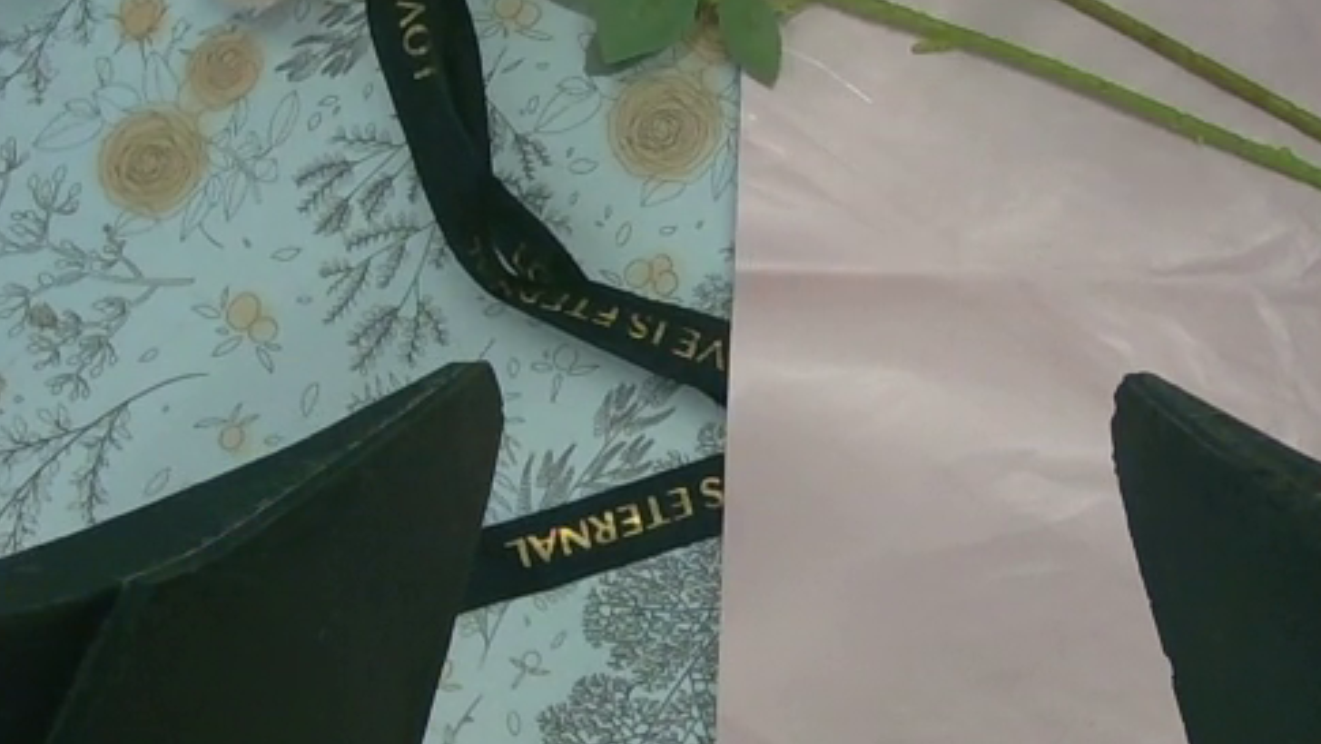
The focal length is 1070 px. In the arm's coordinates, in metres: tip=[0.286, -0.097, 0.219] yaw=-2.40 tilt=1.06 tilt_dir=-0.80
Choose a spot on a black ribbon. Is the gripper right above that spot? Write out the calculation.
Black ribbon: pixel (418, 14)
Spot straight below the gripper: (836, 430)
Gap right in the picture ≈ -0.134 m
Gap up in the picture ≈ 0.131 m
Picture right, in the arm's axes = (cos(yaw), sin(yaw)) = (cos(-2.40), sin(-2.40)) = (-0.737, -0.675)
Picture up, in the arm's axes = (-sin(yaw), cos(yaw)) = (0.675, -0.737)
Move = gap right * picture right + gap up * picture up = -0.134 * (-0.737, -0.675) + 0.131 * (0.675, -0.737) = (0.187, -0.006) m
Target = tip + move = (0.286, -0.097) + (0.187, -0.006) = (0.473, -0.103) m
Distance to move = sqrt(0.187^2 + (-0.006)^2) = 0.187 m
Lined up (within 0.02 m)? 0.187 >= 0.02, so no
